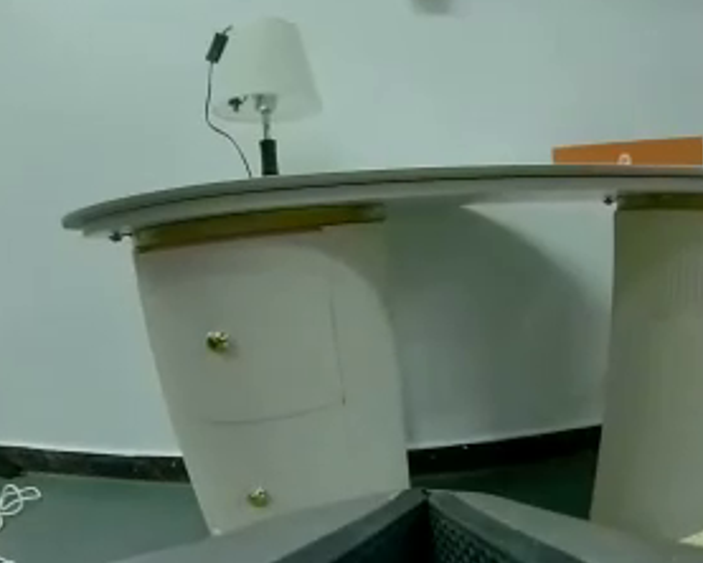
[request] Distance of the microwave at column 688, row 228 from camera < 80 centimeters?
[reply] I don't see a microwave.
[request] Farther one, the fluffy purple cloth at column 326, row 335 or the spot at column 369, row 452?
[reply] I can't see the fluffy purple cloth here.
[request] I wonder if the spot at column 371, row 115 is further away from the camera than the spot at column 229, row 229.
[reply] Yep.
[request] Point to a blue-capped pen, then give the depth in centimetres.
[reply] I can't find the blue-capped pen in this picture.
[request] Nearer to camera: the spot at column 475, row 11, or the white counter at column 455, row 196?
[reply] The white counter at column 455, row 196 sits closer.
